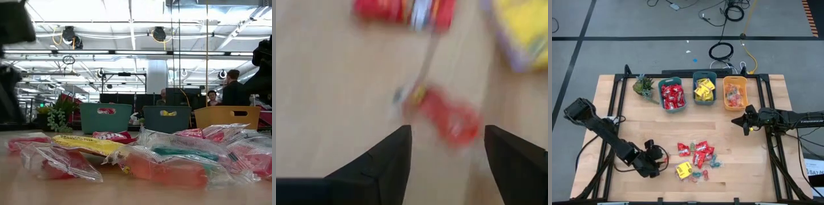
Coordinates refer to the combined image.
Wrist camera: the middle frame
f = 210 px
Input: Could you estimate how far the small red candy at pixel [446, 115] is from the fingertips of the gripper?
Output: 0.035m.
